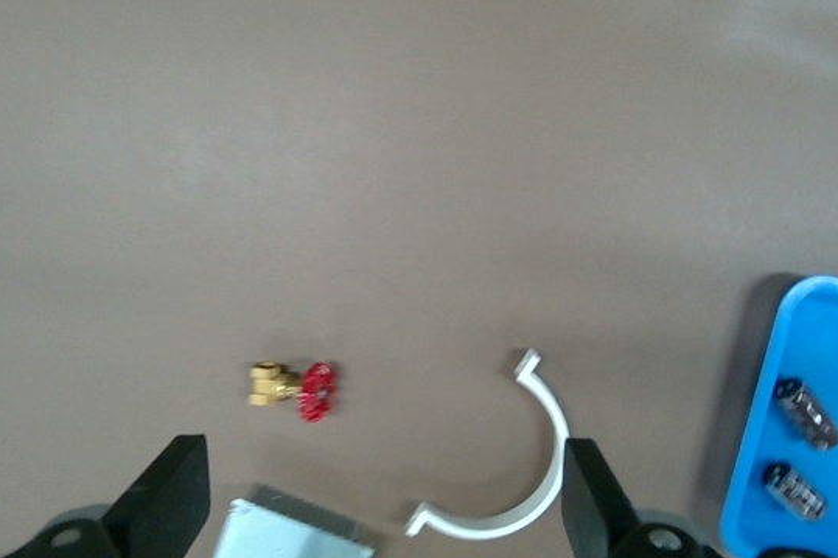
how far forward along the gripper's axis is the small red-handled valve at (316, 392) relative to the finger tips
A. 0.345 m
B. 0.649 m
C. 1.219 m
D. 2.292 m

A.

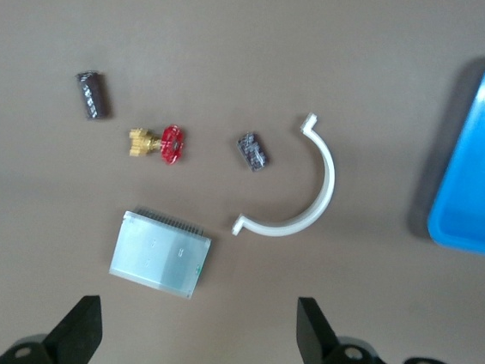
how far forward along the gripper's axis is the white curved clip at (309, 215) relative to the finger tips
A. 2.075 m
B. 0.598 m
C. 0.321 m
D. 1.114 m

C.

